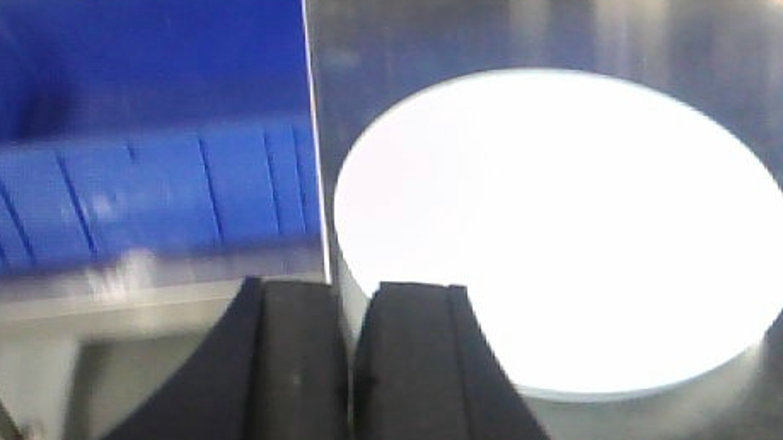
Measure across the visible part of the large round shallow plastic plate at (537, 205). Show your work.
Real size ≈ 19.1 cm
Endpoints: (386, 112), (758, 341)
Size in the image = √((758 − 386)² + (341 − 112)²) = 437 px
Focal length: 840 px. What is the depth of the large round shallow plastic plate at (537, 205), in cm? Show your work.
Distance = focal length × real size ÷ size in the image = 840 × 19.1 ÷ 437 = 36.7 cm
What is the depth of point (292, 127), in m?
0.844
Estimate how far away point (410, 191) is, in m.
0.386
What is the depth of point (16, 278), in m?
0.937
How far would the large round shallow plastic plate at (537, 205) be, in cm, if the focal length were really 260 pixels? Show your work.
Distance = focal length × real size ÷ size in the image = 260 × 19.1 ÷ 437 = 11.4 cm
